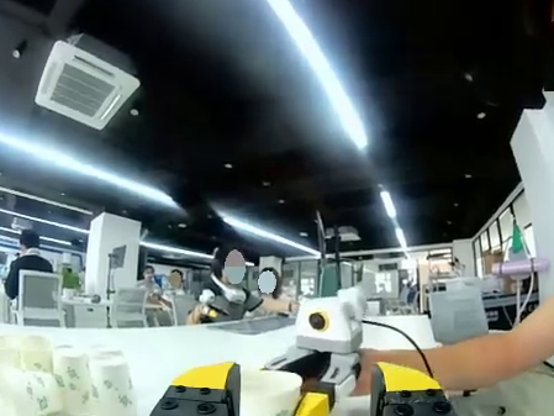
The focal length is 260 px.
At what distance from the camera does the spot at column 219, row 82 appear in metres?
2.31

Nearer to camera: the spot at column 116, row 88, or the held cup at column 269, row 414?
held cup at column 269, row 414

Camera distance of the spot at column 98, row 283 in metres?
4.74

